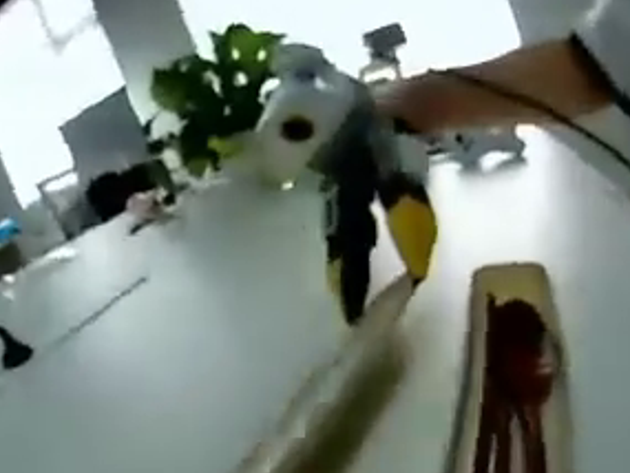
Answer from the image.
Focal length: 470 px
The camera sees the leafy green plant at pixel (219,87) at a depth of 92 centimetres.
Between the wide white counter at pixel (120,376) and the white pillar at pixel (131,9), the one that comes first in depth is the wide white counter.
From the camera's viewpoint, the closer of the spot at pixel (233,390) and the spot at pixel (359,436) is the spot at pixel (359,436).
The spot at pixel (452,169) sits 71 centimetres from the camera.
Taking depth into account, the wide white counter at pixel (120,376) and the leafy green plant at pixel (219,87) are 74 centimetres apart.
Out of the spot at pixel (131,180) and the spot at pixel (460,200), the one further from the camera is the spot at pixel (131,180).
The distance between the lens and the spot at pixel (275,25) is 252 centimetres.
